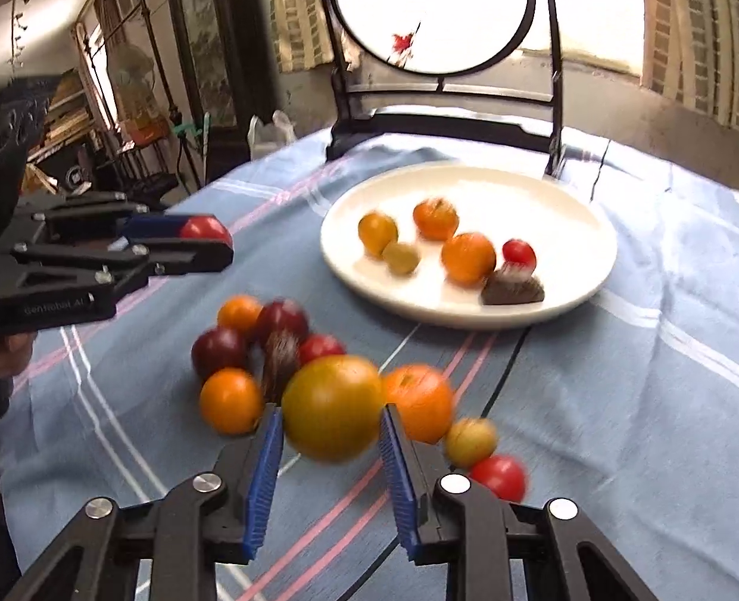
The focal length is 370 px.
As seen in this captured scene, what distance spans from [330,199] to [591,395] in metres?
0.35

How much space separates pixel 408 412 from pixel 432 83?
0.50 meters

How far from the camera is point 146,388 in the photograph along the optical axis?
0.23 metres

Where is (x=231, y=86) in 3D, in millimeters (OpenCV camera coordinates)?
(-599, -993, 1387)

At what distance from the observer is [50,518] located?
0.437 feet

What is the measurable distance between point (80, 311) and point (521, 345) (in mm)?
240

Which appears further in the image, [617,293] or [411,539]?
[617,293]

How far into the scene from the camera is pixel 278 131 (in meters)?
1.24

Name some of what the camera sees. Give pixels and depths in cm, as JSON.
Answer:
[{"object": "yellow-green tomato", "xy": [333, 408], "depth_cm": 11.5}]

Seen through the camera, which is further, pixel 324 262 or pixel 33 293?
pixel 324 262

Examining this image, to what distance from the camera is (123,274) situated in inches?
4.96

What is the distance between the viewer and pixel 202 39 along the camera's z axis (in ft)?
4.30

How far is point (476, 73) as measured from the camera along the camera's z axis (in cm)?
41.9

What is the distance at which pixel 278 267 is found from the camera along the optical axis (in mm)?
331

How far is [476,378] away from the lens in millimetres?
215

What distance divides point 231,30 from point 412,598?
176.5cm

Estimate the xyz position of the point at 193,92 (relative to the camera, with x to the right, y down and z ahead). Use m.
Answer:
(-0.911, -1.151, 1.584)

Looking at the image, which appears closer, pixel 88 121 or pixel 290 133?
pixel 290 133
